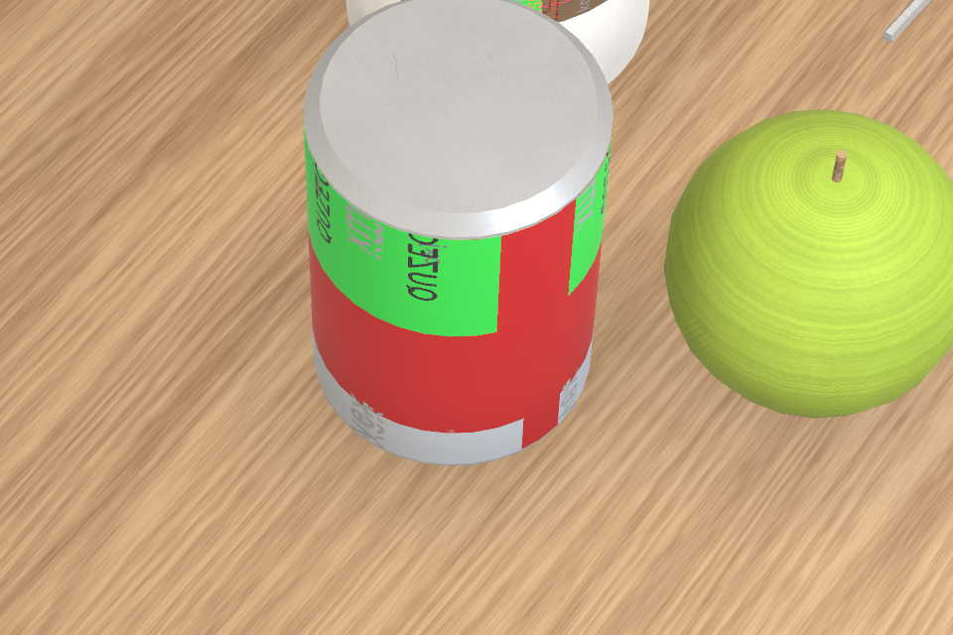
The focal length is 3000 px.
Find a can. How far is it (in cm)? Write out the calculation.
Location: (455, 225)
Endpoints: (308, 233), (602, 233)
Apparent span = 602 - 308 = 294 px
Physical span ~ 7.2 cm
Distance = focal length * physical span / apparent span = 3000 * 7.2 / 294 = 73.5 cm
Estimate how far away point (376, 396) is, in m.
0.76
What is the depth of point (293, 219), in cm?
82.8
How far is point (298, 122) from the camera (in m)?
0.85
